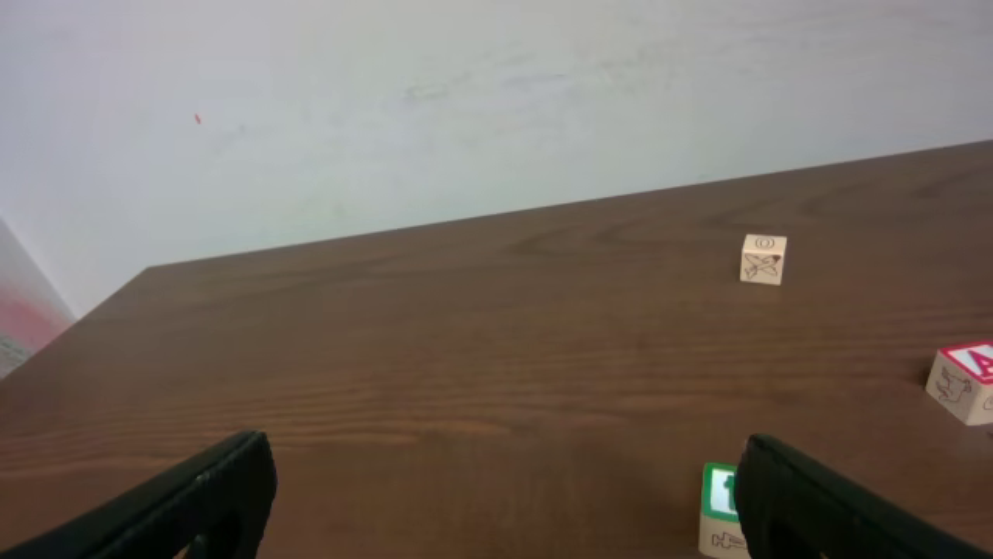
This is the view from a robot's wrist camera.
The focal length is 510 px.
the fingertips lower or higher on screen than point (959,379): Lower.
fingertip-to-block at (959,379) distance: 11.9 inches.
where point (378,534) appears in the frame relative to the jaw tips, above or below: Below.
